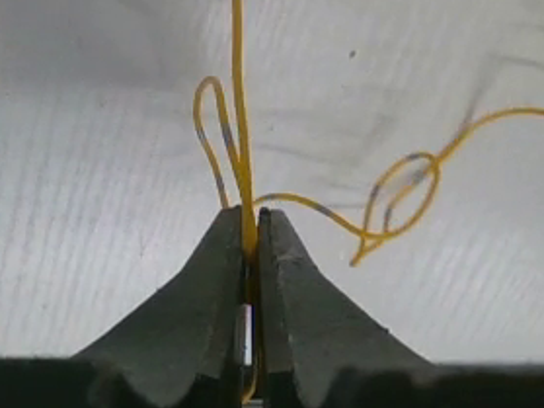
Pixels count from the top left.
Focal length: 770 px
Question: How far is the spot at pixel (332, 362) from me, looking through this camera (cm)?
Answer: 7.8 cm

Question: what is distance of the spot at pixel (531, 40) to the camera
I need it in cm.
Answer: 18.5 cm

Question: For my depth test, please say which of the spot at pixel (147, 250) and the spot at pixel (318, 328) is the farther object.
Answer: The spot at pixel (147, 250)

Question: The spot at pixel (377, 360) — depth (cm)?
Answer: 8.0 cm

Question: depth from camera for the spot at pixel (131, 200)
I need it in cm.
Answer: 18.3 cm

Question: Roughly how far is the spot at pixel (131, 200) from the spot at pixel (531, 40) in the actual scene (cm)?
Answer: 10.5 cm

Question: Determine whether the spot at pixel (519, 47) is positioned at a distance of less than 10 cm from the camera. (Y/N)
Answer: N

